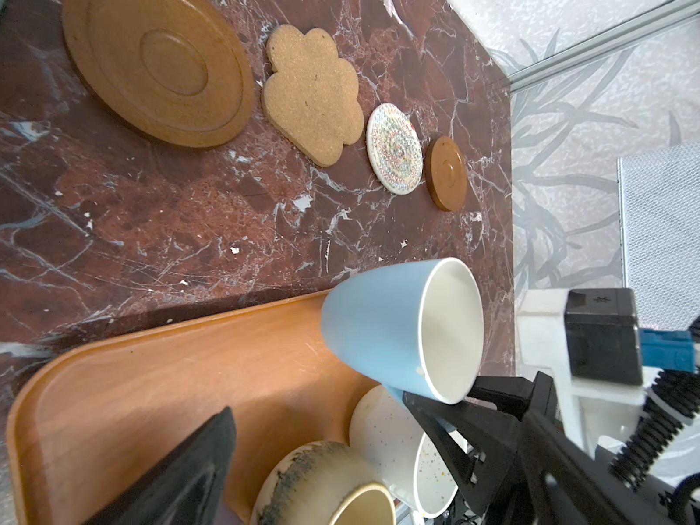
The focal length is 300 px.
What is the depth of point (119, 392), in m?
0.18
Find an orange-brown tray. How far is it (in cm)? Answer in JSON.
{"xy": [107, 409], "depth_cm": 18.0}
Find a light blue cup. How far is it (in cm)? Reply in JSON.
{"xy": [401, 315], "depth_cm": 17.0}
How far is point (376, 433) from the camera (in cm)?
27.9
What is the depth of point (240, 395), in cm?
23.6
